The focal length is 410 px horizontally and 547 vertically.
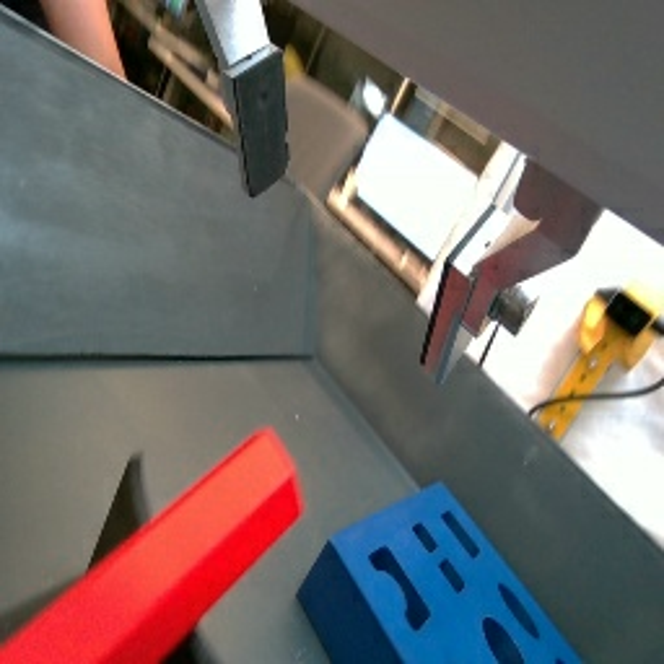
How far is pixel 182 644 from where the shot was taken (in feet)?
0.60

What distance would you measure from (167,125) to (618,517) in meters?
0.61

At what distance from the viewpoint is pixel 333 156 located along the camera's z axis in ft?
3.85

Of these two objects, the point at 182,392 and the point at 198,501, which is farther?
the point at 182,392

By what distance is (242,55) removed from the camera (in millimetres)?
136

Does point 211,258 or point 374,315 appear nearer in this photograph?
point 211,258

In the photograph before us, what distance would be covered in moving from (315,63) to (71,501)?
3432 millimetres

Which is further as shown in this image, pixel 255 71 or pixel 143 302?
pixel 143 302

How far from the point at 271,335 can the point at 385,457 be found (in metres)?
0.20

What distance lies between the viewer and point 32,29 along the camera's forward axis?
1.106ft

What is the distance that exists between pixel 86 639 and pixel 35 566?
10.3 cm

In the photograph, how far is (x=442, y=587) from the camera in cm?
33.7

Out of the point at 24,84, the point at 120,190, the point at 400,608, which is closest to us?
the point at 400,608

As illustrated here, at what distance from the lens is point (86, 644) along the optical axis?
14.6 cm

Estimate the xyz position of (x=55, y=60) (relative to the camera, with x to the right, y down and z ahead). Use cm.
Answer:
(-23.4, -17.7, 35.0)

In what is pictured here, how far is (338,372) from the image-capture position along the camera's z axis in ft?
2.04

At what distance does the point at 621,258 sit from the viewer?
0.54 m

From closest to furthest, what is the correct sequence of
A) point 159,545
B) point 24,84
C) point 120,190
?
1. point 159,545
2. point 24,84
3. point 120,190

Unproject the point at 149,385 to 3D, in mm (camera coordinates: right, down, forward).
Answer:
(-163, 37, 374)

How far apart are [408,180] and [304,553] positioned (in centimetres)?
264.6

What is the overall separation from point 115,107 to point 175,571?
36.0 cm

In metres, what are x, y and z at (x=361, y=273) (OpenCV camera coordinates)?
(0.058, -0.068, 0.630)

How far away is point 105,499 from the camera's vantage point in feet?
0.89
